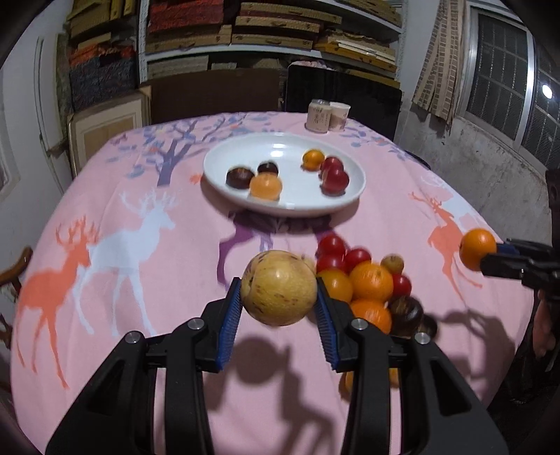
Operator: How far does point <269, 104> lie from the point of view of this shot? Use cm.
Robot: The depth is 125.5 cm.
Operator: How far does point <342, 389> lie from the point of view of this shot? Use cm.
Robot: The depth is 13.4 cm.
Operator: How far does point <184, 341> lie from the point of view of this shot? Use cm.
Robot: The depth is 6.6 cm.
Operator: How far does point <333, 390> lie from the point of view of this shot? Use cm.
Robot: The depth is 13.3 cm.
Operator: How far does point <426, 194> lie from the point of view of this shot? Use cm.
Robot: The depth is 37.7 cm.
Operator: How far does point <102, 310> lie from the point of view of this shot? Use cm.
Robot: The depth is 15.2 cm.
